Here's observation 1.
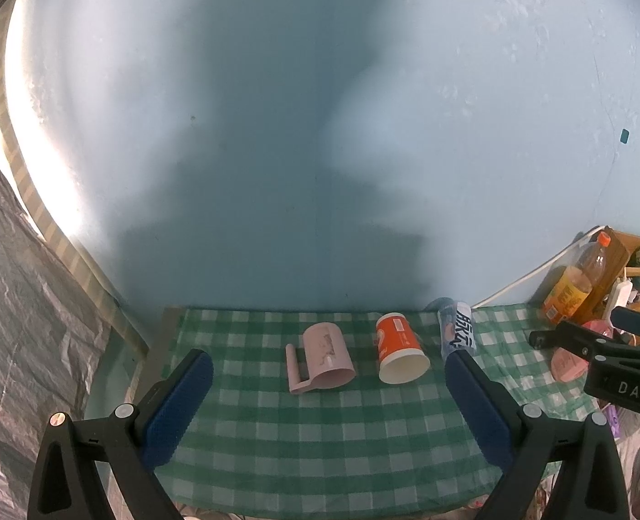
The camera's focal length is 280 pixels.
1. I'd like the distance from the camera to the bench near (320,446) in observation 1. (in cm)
36.9 cm.
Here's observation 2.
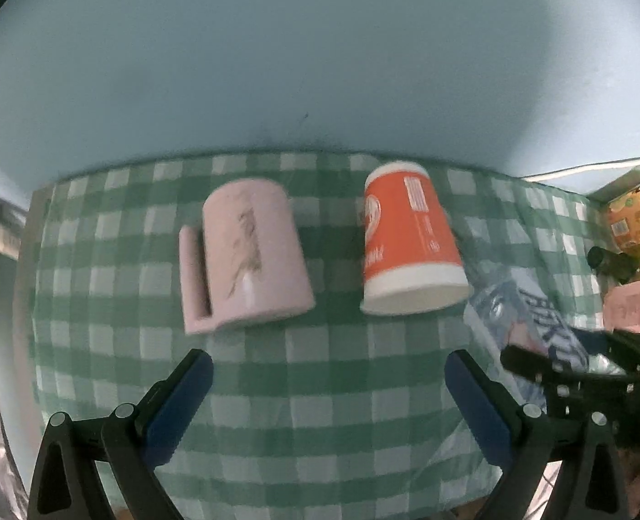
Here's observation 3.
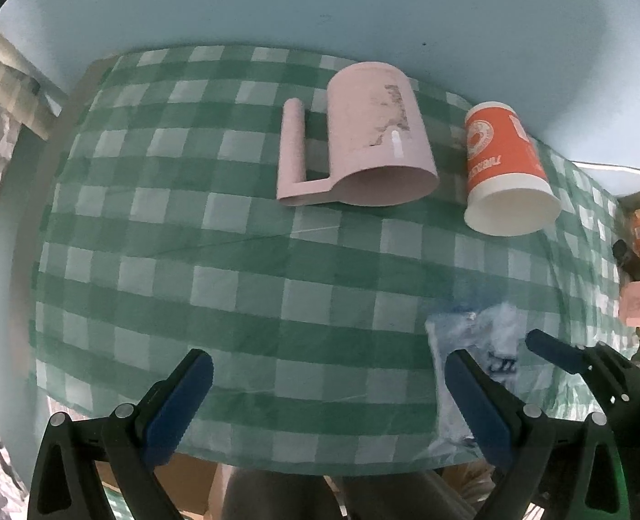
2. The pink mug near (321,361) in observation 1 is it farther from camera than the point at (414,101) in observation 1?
Yes.
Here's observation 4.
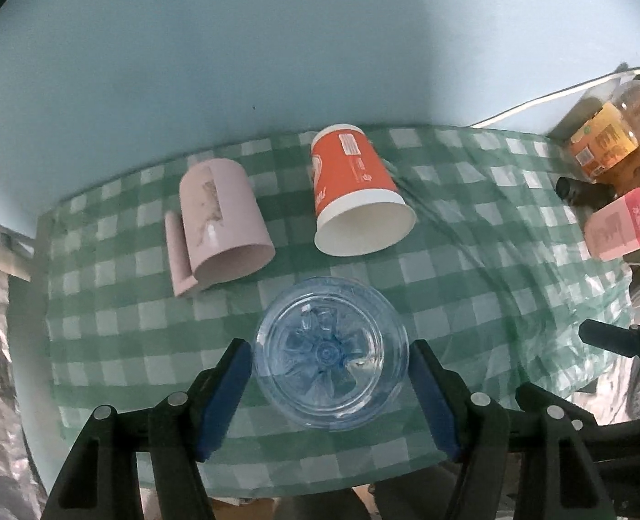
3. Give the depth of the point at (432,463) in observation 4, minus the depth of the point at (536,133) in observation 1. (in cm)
-8.4 cm.
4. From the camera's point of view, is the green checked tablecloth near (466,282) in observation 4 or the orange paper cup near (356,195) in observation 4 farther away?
The green checked tablecloth.
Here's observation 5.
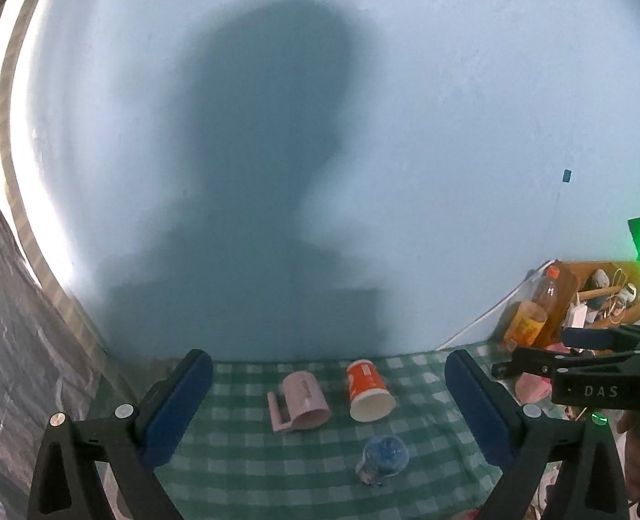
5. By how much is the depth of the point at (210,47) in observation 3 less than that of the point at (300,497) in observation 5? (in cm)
11.9 cm.
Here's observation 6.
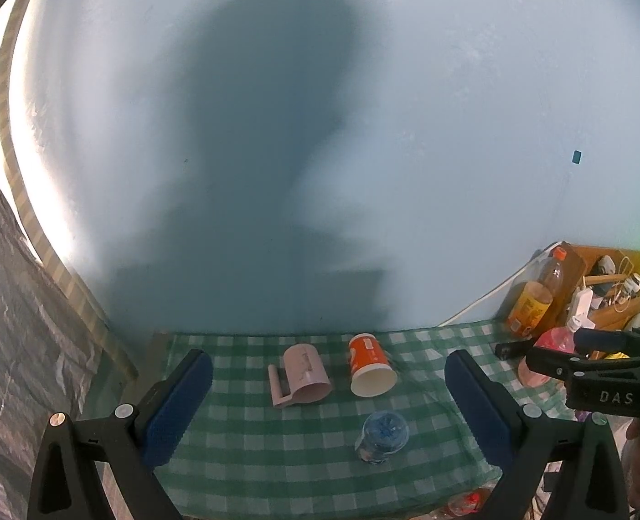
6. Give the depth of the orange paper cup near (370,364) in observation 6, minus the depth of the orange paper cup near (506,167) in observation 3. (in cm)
30.1 cm.
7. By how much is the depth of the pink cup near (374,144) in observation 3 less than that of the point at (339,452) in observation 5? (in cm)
26.9 cm.
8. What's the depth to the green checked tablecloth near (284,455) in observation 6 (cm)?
39.0 cm.
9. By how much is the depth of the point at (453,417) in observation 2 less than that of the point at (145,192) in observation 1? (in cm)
16.3 cm.
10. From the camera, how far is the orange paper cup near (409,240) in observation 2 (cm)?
18.2 cm.
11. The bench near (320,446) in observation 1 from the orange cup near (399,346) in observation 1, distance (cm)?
20.6 cm.
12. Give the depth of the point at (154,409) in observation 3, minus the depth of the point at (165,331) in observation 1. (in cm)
-45.0 cm.
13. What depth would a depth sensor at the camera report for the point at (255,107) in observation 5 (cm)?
34.3 cm.
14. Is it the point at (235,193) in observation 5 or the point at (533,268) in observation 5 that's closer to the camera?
The point at (235,193) in observation 5.
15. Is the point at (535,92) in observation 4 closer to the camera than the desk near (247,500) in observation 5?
Yes.
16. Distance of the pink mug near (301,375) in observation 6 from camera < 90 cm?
Yes.
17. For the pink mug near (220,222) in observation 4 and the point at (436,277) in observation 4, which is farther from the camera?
The point at (436,277) in observation 4.
